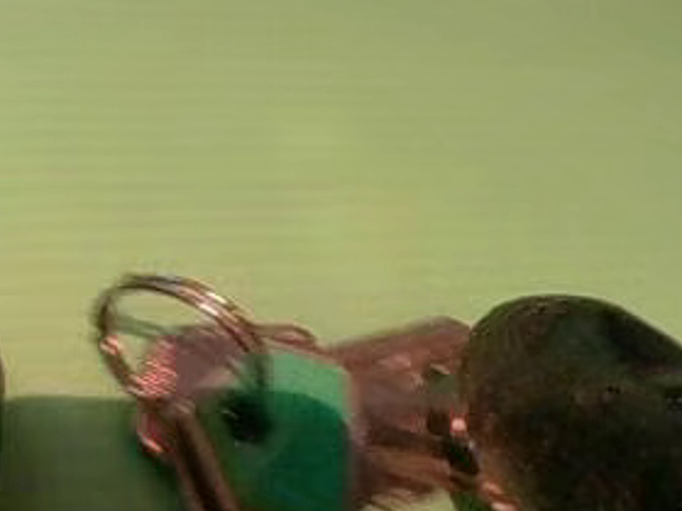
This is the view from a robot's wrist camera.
Tell which is farther away: point (353, 289) or the separate green-headed key at (275, 446).
point (353, 289)
Estimate depth: point (108, 304).
0.115 metres
Judging by depth only, is point (69, 289) nearer to the viewer than point (226, 18)? Return a boolean.
true
Determine whether point (103, 165) is located at a distance greater than 0.07 metres from the camera. Return a boolean.
true
